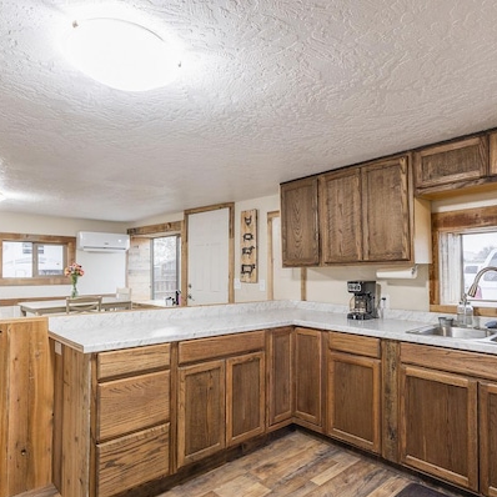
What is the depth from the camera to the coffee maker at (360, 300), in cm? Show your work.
Edge pixels: (362, 280), (362, 319)
Real size across the view ≈ 32.7 cm
Size in pixels = 319 − 280 = 39 px
Focal length ≈ 370 px
Distance from the camera = focal length × real size / size in pixels = 370 × 32.7 / 39 = 310.2 cm
